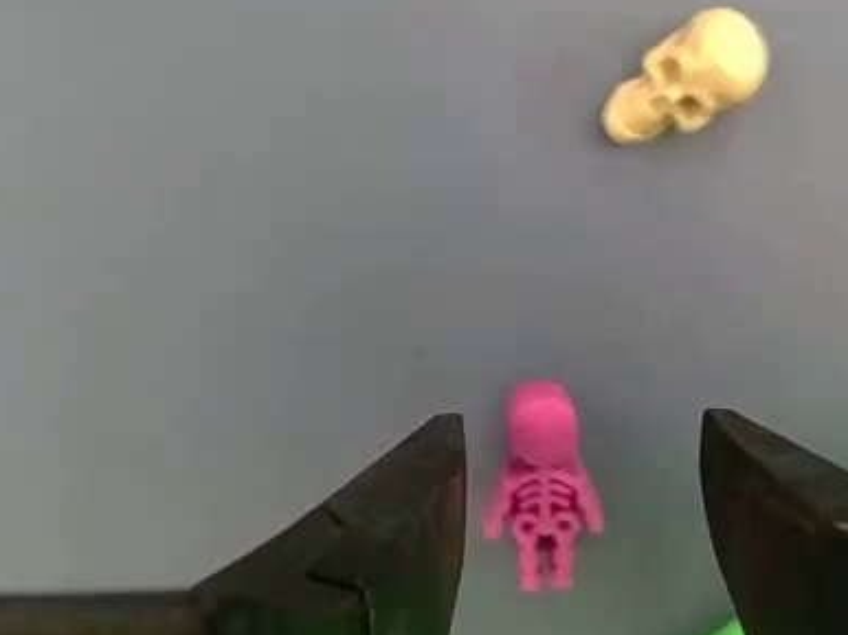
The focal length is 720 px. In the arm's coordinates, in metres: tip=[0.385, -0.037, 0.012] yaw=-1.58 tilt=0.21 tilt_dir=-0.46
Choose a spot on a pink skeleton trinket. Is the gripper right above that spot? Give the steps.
Pink skeleton trinket: at (548, 508)
Going straight down, the gripper lands at: (573, 443)
Offset right in the picture ≈ -0.005 m
Offset up in the picture ≈ -0.011 m
Picture right, in the arm's axes = (cos(yaw), sin(yaw)) = (cos(-1.58), sin(-1.58)) = (-0.009, -1.000)
Picture up, in the arm's axes = (-sin(yaw), cos(yaw)) = (1.000, -0.009)
Move = offset right · picture right + offset up · picture up = -0.005 · (-0.009, -1.000) + (-0.011) · (1.000, -0.009) = (-0.011, 0.005) m
Goal = tip + move = (0.385, -0.037) + (-0.011, 0.005) = (0.374, -0.032) m
Length of the move = √((-0.011)² + 0.005²) = 0.012 m
Lined up (within 0.02 m)? 0.012 < 0.02, so yes
